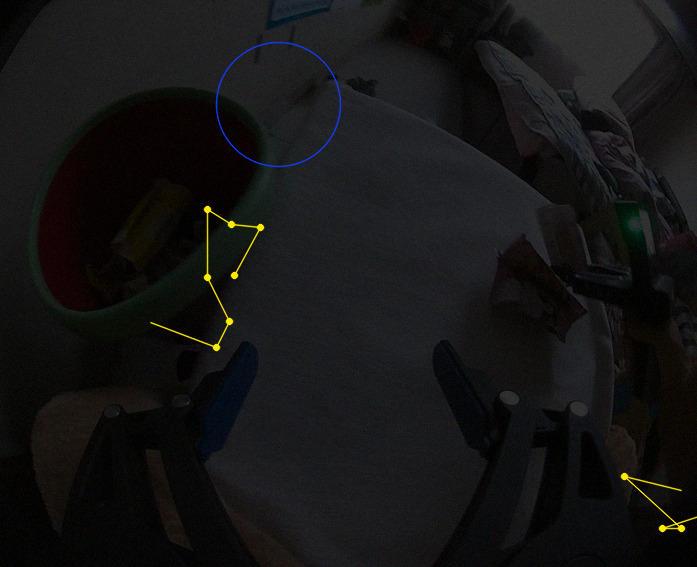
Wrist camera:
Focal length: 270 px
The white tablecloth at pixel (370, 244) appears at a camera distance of 0.21 m.
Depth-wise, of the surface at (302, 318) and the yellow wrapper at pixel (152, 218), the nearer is the surface at (302, 318).
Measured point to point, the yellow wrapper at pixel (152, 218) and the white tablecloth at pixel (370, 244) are 0.23 m apart.
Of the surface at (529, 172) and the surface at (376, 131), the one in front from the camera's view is the surface at (376, 131).
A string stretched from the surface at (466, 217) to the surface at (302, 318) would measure 0.20 m.
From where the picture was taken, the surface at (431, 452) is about 0.16 m away.
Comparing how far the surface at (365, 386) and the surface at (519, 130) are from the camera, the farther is the surface at (519, 130).
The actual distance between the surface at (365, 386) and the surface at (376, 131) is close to 0.25 m.
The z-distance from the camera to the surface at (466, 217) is 0.26 m.
